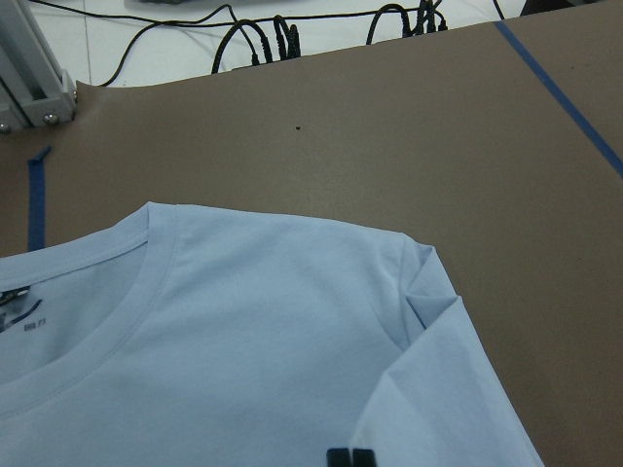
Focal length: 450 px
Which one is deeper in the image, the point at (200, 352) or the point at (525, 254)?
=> the point at (525, 254)
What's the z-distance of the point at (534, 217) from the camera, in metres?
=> 0.303m
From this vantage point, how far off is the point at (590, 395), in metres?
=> 0.241m
